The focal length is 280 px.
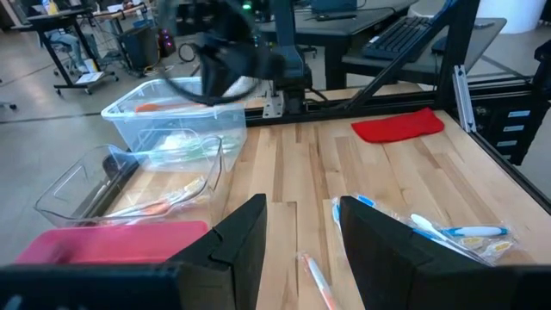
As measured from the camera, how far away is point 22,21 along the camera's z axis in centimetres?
318.0

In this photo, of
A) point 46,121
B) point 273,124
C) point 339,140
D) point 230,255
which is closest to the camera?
point 230,255

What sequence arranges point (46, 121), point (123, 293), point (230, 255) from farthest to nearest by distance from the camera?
point (46, 121) → point (230, 255) → point (123, 293)

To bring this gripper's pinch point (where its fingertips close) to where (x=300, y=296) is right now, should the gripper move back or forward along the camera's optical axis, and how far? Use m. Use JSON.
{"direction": "forward", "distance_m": 0.234}

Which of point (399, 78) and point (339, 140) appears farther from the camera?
point (399, 78)

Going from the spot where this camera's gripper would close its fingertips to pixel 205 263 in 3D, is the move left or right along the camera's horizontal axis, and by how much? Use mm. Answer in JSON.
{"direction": "left", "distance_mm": 25}

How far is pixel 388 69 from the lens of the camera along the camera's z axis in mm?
650

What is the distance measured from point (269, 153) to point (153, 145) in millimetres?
236

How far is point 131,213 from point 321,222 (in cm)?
32.9

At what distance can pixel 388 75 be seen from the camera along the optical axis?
0.655 meters

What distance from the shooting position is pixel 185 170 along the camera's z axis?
1.960ft

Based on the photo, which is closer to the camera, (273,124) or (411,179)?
(411,179)

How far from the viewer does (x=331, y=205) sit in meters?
0.463

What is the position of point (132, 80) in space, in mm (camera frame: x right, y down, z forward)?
(-2034, -1076, 3866)

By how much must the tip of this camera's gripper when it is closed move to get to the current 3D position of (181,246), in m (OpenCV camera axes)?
(-0.149, 0.109, 0.290)

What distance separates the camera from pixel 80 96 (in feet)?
11.900

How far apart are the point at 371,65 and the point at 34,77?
18.744 ft

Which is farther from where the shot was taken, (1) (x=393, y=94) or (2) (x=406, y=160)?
(1) (x=393, y=94)

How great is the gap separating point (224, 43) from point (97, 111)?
11.299ft

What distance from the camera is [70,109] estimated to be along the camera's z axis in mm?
3273

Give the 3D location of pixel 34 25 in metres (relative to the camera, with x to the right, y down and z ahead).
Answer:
(-2.827, -1.538, 3.213)

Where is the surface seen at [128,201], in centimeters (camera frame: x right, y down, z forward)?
(-28.8, 8.4, 53.5)

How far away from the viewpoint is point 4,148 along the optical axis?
2.662m

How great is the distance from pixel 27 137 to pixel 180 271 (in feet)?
12.330

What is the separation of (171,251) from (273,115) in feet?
1.353

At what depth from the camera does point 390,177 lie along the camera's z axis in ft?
1.633

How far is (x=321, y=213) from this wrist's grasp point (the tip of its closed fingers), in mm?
354
